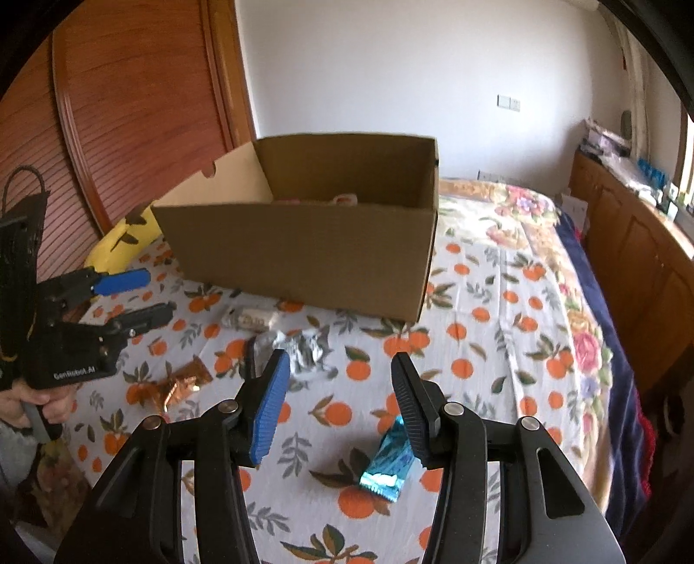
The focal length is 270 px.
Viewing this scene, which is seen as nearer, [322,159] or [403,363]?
[403,363]

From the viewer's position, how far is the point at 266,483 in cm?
15.4

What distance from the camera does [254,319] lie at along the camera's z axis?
9.99 inches

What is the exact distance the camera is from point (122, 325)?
13.8 cm

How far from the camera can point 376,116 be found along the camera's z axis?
5.298ft

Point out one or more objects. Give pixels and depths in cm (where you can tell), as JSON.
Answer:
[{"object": "yellow plush cushion", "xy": [124, 234], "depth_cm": 55.4}, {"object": "white roll packet", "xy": [250, 319], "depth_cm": 25.5}, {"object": "orange-gold packet", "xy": [180, 384], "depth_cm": 20.0}, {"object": "floral blanket", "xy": [542, 226], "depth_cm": 80.1}, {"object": "brown cardboard box", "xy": [312, 256], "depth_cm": 22.2}, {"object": "red-brown wooden door", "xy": [130, 109]}]

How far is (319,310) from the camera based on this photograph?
273 millimetres

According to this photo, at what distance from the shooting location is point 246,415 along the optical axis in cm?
7.4

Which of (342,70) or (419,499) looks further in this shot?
(342,70)

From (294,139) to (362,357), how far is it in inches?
13.53

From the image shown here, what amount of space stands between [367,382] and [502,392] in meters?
0.119

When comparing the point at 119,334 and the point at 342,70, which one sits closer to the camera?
the point at 119,334

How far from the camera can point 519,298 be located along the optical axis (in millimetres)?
256

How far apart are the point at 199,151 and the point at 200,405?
104.7cm

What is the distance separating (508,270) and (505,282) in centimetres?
2.5

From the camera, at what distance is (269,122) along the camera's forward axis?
186.0 cm

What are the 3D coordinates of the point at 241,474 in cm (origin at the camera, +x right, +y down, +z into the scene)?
(-7.6, 14.4, 15.8)

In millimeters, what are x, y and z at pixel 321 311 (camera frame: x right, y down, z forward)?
(-20, 25, 272)
